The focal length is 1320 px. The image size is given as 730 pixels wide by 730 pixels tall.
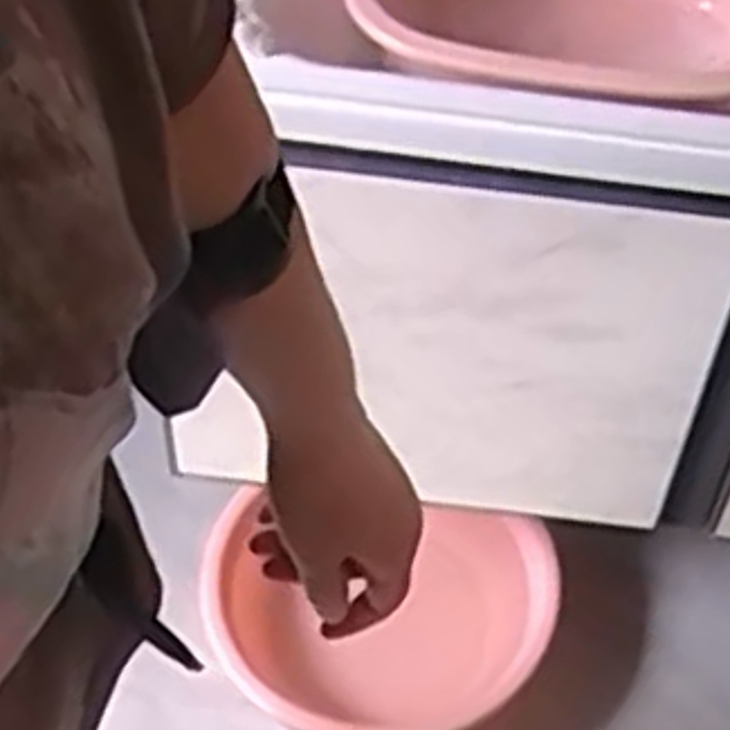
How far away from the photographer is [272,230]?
1.714 ft

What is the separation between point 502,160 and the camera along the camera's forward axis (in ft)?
2.89

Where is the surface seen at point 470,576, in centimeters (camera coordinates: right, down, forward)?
(11.4, 22.6, 141.9)

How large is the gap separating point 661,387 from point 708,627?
0.47 meters

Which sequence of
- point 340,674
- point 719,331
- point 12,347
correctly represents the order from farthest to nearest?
point 340,674 > point 719,331 > point 12,347

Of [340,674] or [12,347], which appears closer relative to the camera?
[12,347]

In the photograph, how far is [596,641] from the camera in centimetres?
141.9

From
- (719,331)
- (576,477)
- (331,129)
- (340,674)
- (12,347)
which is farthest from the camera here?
(340,674)

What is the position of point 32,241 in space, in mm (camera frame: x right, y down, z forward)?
(-57, -21, 231)

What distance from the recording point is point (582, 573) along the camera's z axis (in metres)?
1.43

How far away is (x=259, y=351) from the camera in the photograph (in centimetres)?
57.7

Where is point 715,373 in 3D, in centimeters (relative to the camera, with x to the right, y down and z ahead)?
(27.6, 0.7, 102.2)

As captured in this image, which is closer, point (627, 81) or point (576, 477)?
point (627, 81)

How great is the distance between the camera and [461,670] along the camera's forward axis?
4.581 ft

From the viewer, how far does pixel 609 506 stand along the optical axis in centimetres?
116.1

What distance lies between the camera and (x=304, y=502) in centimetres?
61.8

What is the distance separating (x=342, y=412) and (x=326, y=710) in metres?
0.85

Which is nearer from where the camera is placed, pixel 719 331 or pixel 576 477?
pixel 719 331

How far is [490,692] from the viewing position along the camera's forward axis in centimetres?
139.4

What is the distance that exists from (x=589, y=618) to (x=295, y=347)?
0.93 metres

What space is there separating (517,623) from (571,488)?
0.30 metres

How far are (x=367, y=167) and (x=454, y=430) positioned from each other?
0.896 ft

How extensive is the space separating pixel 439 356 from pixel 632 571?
1.824 feet
